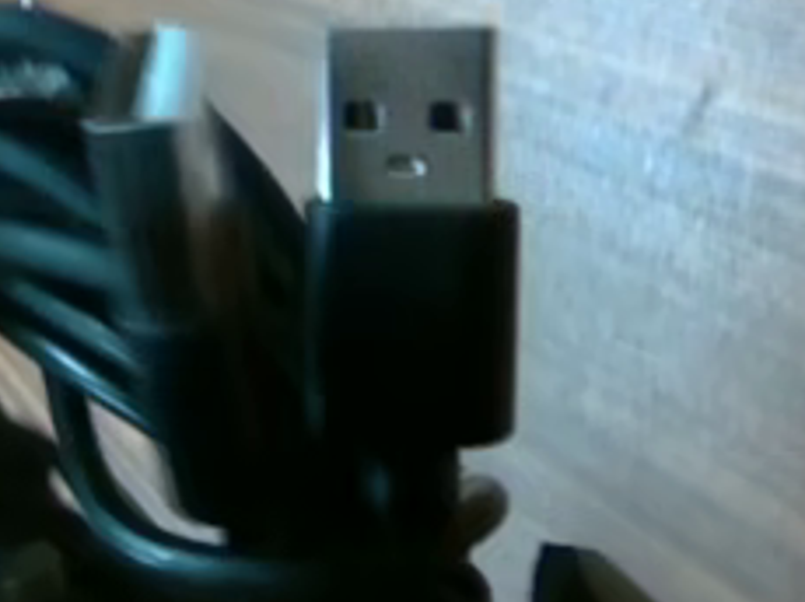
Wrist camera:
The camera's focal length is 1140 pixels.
Operator: what length is the black USB plug seen at x=414, y=225
Give it in cm. Roughly is fine.
Robot: 3 centimetres
